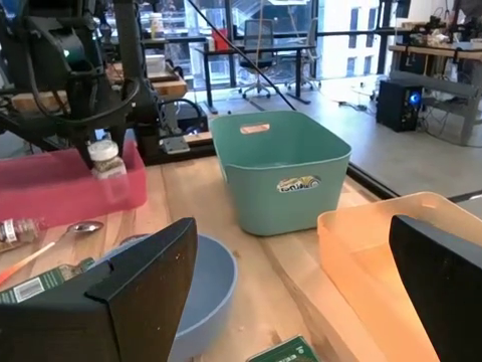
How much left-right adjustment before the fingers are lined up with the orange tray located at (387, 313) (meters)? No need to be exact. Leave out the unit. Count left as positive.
-0.10
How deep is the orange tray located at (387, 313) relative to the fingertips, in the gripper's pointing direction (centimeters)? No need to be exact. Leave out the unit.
15
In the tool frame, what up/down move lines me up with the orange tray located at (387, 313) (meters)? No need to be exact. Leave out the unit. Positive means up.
-0.17
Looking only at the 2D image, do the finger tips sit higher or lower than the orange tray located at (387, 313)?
higher
